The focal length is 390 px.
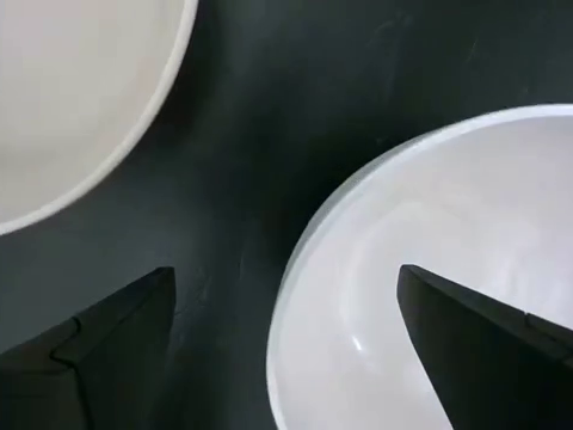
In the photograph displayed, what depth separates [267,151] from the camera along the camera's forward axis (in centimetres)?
18.1

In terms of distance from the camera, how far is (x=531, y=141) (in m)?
0.138

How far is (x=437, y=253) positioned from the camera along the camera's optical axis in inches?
7.46

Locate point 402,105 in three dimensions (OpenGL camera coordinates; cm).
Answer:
(5.3, 5.0, -18.3)

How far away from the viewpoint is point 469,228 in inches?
7.30

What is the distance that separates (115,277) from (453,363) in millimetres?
160

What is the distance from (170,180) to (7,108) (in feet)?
0.245

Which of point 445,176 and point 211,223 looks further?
point 211,223

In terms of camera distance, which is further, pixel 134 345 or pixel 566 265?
pixel 566 265

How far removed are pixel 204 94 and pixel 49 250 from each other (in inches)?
4.25

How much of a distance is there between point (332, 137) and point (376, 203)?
0.038 meters

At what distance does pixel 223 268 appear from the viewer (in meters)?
0.194

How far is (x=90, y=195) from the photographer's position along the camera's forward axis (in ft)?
0.581

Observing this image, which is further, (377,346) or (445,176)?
(377,346)

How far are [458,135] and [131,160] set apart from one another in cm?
13.6

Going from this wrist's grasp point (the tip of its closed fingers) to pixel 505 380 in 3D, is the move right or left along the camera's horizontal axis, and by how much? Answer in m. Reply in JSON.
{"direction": "right", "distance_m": 0.038}

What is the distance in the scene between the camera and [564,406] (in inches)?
2.38

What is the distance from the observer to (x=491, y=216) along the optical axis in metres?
0.181

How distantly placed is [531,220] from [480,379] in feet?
0.399

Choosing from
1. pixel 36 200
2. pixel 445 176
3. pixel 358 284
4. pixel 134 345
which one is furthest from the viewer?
pixel 358 284

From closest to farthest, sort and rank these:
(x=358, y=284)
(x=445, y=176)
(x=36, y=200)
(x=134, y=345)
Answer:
1. (x=134, y=345)
2. (x=36, y=200)
3. (x=445, y=176)
4. (x=358, y=284)

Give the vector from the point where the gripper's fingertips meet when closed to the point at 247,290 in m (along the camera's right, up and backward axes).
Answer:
(-0.021, -0.019, -0.088)

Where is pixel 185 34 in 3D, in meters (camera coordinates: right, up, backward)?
(-0.028, 0.050, -0.104)

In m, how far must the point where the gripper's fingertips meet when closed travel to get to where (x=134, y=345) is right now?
0.047

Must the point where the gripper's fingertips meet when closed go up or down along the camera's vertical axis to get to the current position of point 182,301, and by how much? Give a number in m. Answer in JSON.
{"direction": "down", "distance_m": 0.025}

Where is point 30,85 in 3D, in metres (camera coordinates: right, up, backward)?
(-0.110, 0.056, -0.156)

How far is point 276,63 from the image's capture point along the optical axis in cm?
17.2
